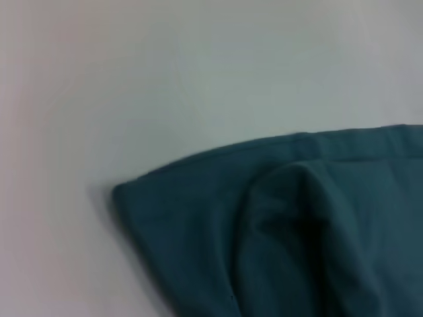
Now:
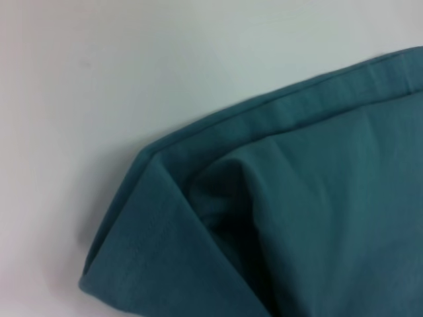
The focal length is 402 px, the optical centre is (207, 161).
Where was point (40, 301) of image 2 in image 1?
[104, 270]
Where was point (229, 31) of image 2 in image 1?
[264, 81]
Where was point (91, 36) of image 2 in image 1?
[158, 65]
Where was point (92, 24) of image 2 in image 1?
[159, 56]
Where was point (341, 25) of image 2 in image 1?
[355, 94]
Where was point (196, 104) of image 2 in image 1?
[238, 132]
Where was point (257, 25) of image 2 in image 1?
[287, 81]
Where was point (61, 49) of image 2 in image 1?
[134, 69]
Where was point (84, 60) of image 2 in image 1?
[151, 81]
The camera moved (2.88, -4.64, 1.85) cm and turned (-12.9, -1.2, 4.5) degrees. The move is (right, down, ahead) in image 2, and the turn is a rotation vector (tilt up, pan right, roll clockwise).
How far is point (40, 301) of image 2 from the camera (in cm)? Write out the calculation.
Match in image 1: (104, 270)
Lens distortion: small
Without the rotation = (104, 270) rotated by (12.9, 1.2, -4.5) degrees = (121, 184)
Shift in y = 184 - 301 = -117 px
Pixels from centre = 184 - 161 = 23 px
Depth = (focal length · move down - pixels from centre · move ahead) / shift = (402 · (-4.64) - 23 · 1.85) / (-117) = (-1865.28 - 42.55) / (-117) = -1907.83 / (-117) = 16.3 cm
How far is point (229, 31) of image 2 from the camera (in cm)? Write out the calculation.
Match in image 1: (264, 81)
Lens distortion: small
Without the rotation = (264, 81) rotated by (12.9, 1.2, -4.5) degrees = (267, -25)
Shift in y = -25 - 31 = -56 px
Pixels from centre = -25 - 161 = -186 px
Depth = (focal length · move down - pixels from centre · move ahead) / shift = (402 · (-4.64) - (-186) · 1.85) / (-56) = (-1865.28 - (-344.1)) / (-56) = -1521.18 / (-56) = 27.2 cm
